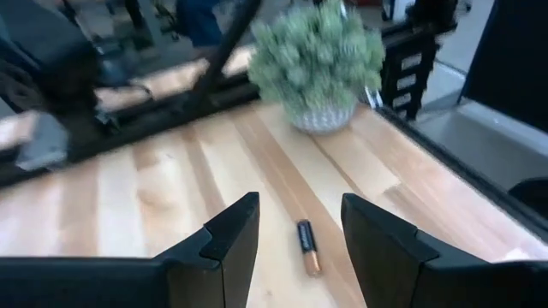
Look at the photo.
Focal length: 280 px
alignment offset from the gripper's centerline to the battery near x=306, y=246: 2 cm to the right, 10 cm down.
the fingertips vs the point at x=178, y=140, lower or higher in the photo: Lower.
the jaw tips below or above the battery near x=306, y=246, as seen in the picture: Above.
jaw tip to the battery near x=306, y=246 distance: 15 cm.
